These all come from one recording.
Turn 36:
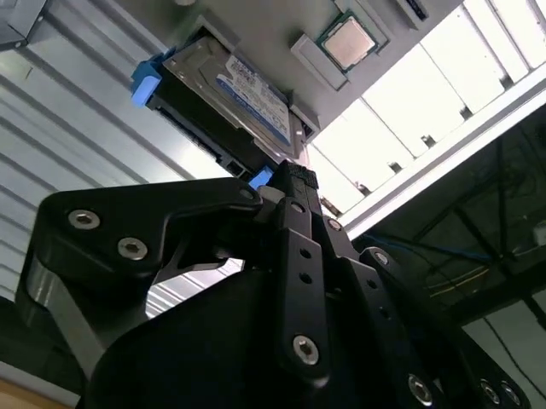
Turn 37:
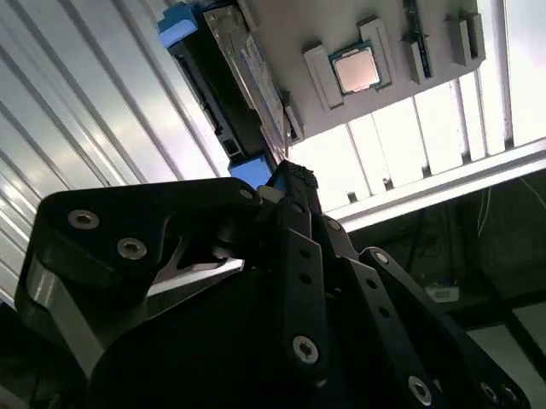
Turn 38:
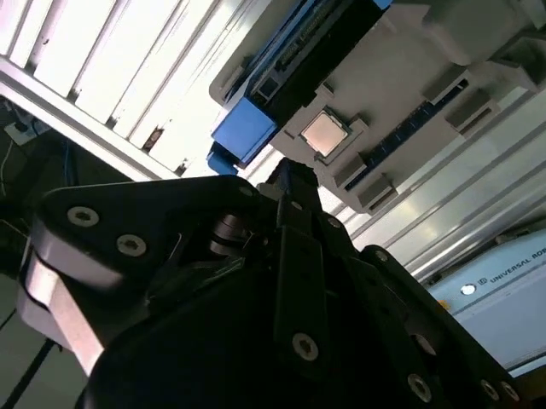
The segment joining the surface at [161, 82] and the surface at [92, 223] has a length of 26.7 centimeters.
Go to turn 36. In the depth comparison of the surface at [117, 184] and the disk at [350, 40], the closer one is the disk at [350, 40].
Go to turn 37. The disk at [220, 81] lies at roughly 15.6 centimeters from the camera.
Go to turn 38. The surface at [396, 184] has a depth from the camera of 35.1 centimeters.
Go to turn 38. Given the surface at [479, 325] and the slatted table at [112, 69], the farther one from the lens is the surface at [479, 325].
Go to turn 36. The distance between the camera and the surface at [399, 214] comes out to 131.3 centimeters.
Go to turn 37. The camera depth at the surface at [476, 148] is 33.3 centimeters.
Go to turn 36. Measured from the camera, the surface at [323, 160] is 34.8 centimeters away.
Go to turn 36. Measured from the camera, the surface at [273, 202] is 12.6 centimeters away.
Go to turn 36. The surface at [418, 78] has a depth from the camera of 30.1 centimeters.
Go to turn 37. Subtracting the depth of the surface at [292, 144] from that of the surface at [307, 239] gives -19.4 centimeters.
